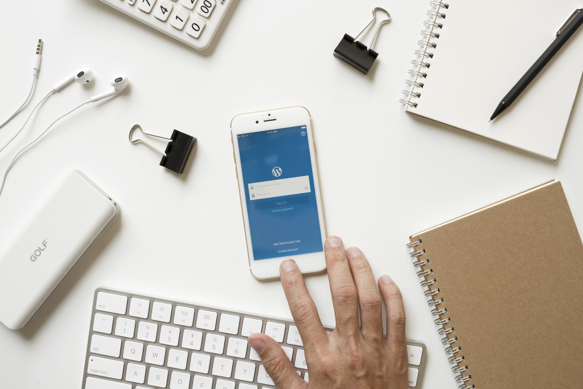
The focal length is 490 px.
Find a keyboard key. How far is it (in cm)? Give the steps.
Position in the image: (105, 367)
Edges: (87, 364), (123, 371)
Size in the image = √((123 - 87)² + (371 - 364)²) = 37 px
Physical size ≈ 3.0 cm
Distance from the camera = focal length × physical size / size in the image = 490 × 3.0 / 37 = 39.7 cm
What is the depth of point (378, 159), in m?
0.410
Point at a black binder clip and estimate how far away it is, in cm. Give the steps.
Position in the image: (358, 48)
Edges: (349, 63), (384, 9)
Size in the image = √((384 - 349)² + (63 - 9)²) = 64 px
Physical size ≈ 5.1 cm
Distance from the camera = focal length × physical size / size in the image = 490 × 5.1 / 64 = 39.0 cm
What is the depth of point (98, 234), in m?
0.407
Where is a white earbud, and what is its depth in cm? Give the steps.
Position in the image: (116, 89)
Edges: (90, 102), (127, 78)
Size in the image = √((127 - 90)² + (102 - 78)²) = 44 px
Physical size ≈ 3.5 cm
Distance from the camera = focal length × physical size / size in the image = 490 × 3.5 / 44 = 39.0 cm
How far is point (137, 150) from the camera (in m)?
0.414
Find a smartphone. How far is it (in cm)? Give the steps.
Position in the image: (278, 191)
Edges: (269, 111), (278, 275)
Size in the image = √((278 - 269)² + (275 - 111)²) = 164 px
Physical size ≈ 13.6 cm
Distance from the camera = focal length × physical size / size in the image = 490 × 13.6 / 164 = 40.6 cm
